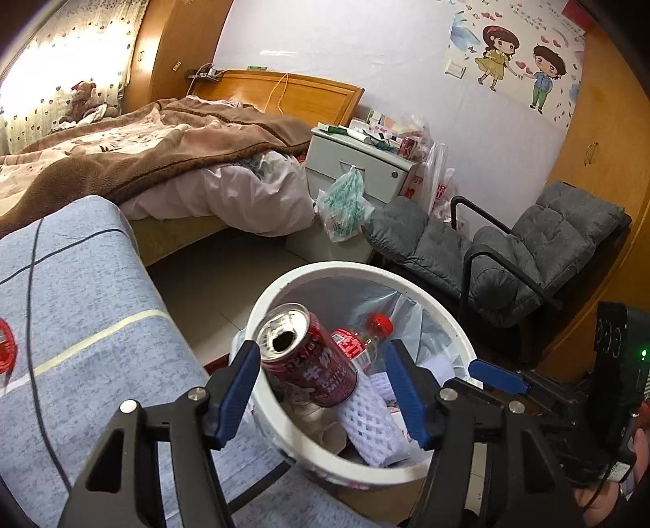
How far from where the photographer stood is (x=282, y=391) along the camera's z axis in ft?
0.574

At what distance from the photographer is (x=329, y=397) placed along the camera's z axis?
0.181m

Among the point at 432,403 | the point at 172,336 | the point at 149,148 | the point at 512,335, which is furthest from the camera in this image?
the point at 149,148

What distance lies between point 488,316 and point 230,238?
1083mm

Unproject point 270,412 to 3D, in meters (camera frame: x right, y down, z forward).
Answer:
(-0.033, 0.087, 0.145)

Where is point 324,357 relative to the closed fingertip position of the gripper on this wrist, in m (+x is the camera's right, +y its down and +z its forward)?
(0.002, 0.018, 0.033)

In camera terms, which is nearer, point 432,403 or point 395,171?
point 432,403

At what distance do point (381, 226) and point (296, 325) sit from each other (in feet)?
1.465

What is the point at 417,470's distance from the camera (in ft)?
0.428

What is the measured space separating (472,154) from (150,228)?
52.74 inches

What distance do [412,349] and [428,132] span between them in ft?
3.722

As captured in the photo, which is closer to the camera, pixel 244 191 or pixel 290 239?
pixel 244 191

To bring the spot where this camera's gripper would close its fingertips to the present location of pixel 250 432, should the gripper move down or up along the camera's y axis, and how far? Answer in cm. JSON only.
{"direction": "down", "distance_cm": 6.5}

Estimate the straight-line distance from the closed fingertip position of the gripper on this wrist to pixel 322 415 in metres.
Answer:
0.096

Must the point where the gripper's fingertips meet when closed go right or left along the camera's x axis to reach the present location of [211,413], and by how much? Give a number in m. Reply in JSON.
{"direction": "left", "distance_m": 0.036}

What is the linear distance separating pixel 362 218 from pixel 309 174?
291mm

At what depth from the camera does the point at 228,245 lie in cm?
108.3

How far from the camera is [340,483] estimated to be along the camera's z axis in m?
0.126

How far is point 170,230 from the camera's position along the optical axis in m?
0.567

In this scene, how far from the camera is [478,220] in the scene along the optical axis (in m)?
1.053

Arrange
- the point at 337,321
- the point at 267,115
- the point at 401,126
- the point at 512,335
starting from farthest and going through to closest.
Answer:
1. the point at 267,115
2. the point at 401,126
3. the point at 512,335
4. the point at 337,321

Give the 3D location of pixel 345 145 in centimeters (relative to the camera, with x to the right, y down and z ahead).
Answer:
(8.6, -47.6, 79.3)

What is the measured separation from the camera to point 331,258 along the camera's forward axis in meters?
1.078

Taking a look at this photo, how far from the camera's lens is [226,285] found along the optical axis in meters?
0.910

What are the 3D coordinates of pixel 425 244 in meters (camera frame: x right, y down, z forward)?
(0.255, -0.086, 0.570)

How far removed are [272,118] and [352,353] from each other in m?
1.159

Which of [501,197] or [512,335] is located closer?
[512,335]
